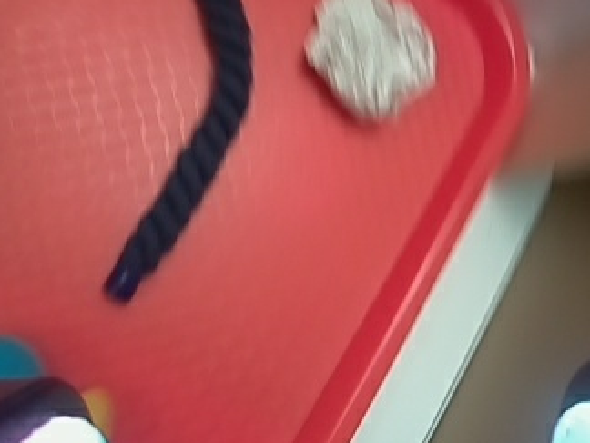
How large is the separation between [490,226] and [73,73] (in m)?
0.231

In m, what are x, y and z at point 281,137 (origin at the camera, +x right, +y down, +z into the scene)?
(-0.007, -0.042, 0.302)

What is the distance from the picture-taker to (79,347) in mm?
272

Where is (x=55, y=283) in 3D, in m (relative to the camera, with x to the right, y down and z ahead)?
(-0.107, 0.028, 0.270)

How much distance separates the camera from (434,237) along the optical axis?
310 millimetres

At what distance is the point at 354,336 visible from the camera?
309 millimetres

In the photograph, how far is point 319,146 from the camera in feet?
1.007

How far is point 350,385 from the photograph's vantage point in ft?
0.977

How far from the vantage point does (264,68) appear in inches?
11.83

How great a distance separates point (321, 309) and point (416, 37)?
0.140 metres

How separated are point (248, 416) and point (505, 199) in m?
0.183

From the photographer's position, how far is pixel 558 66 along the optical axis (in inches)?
13.14

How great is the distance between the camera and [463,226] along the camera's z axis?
317 mm

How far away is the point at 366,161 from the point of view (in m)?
0.314

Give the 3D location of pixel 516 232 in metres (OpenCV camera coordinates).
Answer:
(0.126, 0.007, 0.338)

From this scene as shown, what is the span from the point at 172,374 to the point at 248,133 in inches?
4.73

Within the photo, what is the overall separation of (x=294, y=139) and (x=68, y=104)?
108 mm
